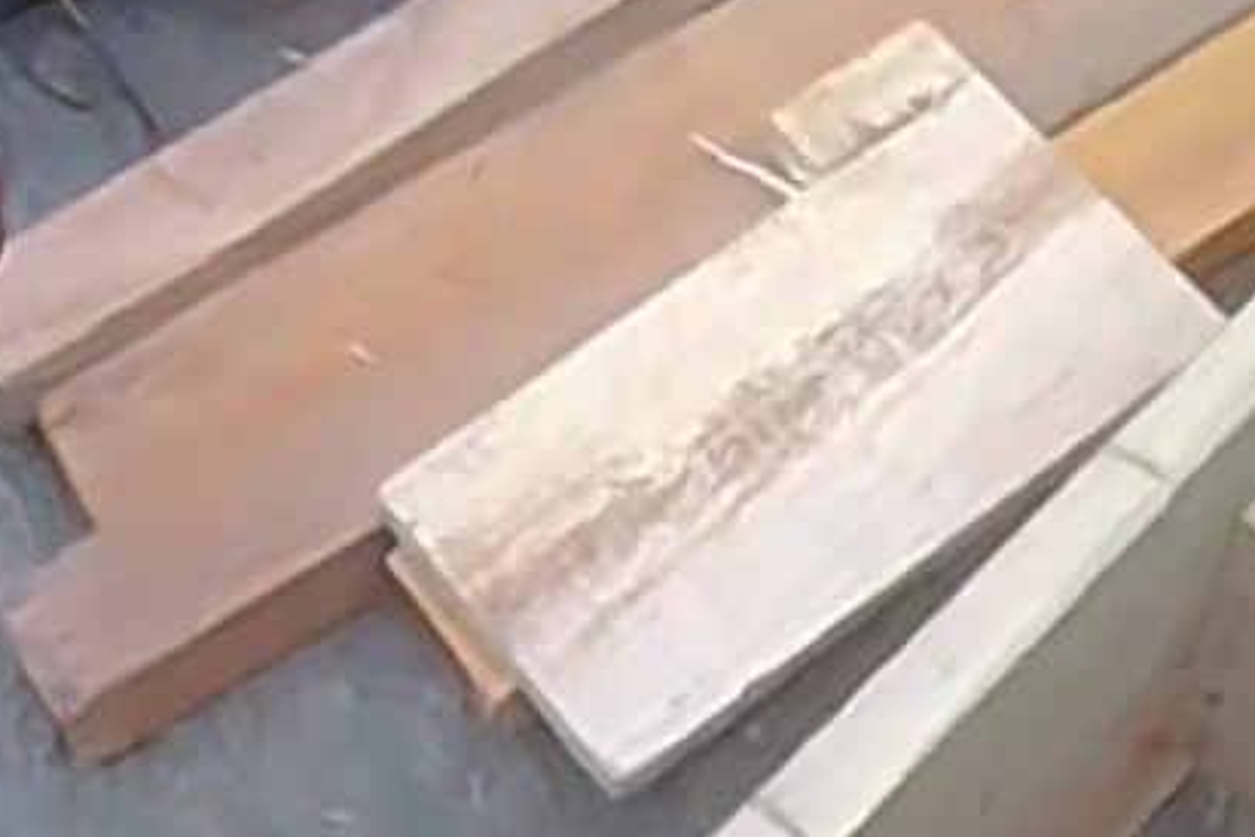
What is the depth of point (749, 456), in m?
0.663
